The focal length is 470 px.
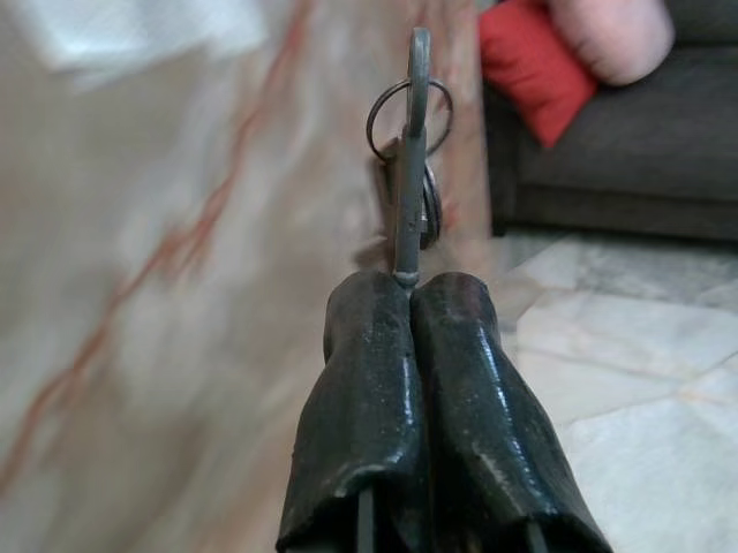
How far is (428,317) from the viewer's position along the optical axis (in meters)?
0.080

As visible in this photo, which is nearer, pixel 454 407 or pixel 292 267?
pixel 454 407

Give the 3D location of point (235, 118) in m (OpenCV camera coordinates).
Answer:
(-0.060, -0.073, 0.205)

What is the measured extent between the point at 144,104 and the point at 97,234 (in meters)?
0.050

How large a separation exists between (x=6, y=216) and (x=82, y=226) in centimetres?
2.2

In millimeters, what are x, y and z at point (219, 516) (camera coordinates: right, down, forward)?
(-71, 112, 219)

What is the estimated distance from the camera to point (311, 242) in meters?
0.268

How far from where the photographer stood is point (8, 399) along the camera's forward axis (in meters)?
0.135

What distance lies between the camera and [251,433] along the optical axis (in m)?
0.234

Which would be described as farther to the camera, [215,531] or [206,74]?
[215,531]

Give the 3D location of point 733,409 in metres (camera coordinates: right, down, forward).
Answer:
(0.721, 0.254, 0.908)

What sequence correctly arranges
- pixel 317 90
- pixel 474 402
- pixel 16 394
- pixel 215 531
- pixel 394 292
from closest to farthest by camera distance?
pixel 474 402 → pixel 394 292 → pixel 16 394 → pixel 215 531 → pixel 317 90

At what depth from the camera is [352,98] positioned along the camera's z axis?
0.295 metres

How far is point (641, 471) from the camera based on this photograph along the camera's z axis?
0.849 metres

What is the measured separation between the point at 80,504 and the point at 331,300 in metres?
0.131

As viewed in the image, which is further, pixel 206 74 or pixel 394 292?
pixel 206 74

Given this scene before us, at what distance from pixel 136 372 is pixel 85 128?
0.087 meters

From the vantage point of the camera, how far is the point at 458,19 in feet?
1.584

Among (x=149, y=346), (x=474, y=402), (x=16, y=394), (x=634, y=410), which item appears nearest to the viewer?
(x=474, y=402)

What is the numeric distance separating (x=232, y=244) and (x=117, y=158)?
64 mm

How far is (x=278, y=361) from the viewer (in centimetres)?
24.8

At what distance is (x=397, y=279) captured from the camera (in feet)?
0.319
